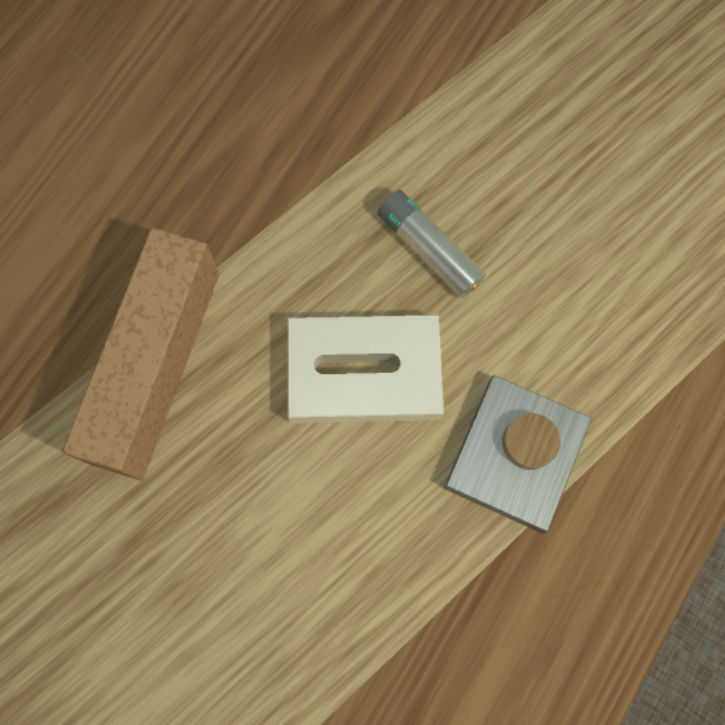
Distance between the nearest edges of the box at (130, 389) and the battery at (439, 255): 90 millimetres
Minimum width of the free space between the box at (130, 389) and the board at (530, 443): 146 millimetres
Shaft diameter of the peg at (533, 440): 27 millimetres
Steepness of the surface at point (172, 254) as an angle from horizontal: 0 deg
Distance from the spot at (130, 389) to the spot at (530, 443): 192 millimetres
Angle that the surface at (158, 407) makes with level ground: 90 deg
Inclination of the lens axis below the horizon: 76 deg
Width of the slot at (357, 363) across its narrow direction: 10 millimetres
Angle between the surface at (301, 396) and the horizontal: 0 deg
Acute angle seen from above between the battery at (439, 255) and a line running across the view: 47 deg
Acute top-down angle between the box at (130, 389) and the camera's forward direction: 13 deg
